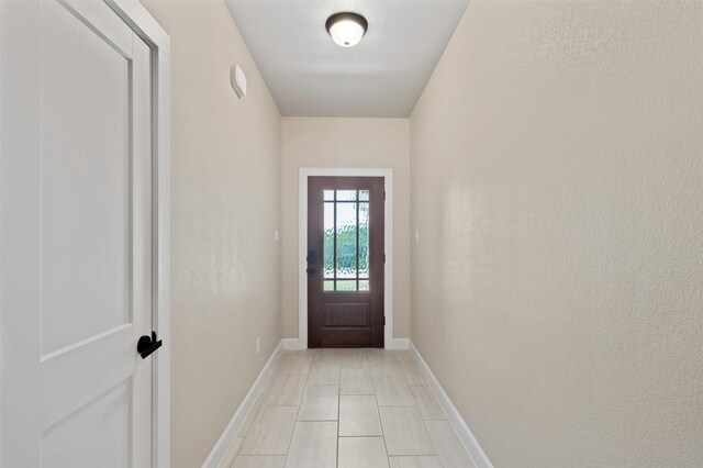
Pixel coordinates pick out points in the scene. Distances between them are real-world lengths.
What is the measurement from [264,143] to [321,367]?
2.17 metres

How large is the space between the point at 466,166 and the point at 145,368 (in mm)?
1909

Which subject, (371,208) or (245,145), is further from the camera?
(371,208)

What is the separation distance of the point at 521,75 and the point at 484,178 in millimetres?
538

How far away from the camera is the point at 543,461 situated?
133 cm

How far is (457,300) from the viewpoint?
2.35m

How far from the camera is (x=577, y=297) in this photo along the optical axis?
1.14 m

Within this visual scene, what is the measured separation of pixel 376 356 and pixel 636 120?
3.33 m

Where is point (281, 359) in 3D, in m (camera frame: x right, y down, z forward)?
(-0.72, 1.30, 3.71)

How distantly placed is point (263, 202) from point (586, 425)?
2647mm

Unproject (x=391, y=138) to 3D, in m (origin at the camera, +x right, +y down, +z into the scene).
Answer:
(0.46, -1.08, 4.07)

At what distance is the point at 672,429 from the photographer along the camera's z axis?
0.83 meters

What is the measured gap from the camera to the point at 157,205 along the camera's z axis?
1.32 m

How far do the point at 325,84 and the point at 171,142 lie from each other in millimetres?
2043

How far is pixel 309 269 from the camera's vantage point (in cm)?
405

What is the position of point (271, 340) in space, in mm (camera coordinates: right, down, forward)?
(-775, 1032, 3492)

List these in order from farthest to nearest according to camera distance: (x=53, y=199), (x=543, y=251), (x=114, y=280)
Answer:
(x=543, y=251) → (x=114, y=280) → (x=53, y=199)

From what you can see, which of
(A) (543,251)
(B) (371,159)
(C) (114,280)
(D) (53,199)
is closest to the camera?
(D) (53,199)

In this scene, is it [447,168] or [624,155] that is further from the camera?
[447,168]

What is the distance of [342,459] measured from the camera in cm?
202

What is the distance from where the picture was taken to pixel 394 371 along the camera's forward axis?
11.1ft

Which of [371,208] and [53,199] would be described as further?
[371,208]

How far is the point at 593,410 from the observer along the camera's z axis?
1.07 m
